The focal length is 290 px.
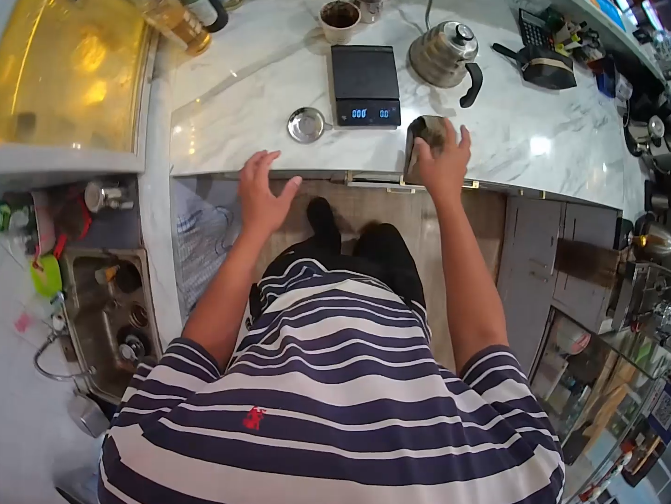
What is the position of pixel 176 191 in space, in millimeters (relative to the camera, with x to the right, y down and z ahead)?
(-367, -143, 584)

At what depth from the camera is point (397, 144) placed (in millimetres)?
557

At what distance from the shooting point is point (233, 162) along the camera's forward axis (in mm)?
548

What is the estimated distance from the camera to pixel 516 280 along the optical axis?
4.195 feet

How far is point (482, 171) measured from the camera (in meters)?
0.568

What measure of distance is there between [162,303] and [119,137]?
40.6 centimetres

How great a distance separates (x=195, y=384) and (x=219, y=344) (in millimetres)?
133

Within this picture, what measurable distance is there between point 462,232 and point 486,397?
0.249 m

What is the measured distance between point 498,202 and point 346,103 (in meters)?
1.270

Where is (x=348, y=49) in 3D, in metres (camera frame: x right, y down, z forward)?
(0.037, -0.409, 0.477)

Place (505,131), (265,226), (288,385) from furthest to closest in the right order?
(505,131)
(265,226)
(288,385)

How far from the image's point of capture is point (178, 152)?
1.747ft

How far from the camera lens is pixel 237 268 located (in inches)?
17.62

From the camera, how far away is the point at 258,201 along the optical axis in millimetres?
462

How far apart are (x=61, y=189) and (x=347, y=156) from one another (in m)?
0.733

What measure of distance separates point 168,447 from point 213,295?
0.950ft

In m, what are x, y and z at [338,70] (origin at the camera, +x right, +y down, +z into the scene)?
(0.014, -0.361, 0.489)

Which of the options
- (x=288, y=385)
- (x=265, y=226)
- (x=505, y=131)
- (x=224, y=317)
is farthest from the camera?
(x=505, y=131)

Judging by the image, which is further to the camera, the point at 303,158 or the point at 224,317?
the point at 303,158

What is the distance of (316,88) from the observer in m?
0.523

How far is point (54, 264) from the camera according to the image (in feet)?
1.778

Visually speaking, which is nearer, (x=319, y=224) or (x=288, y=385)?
(x=288, y=385)

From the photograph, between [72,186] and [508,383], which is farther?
[72,186]
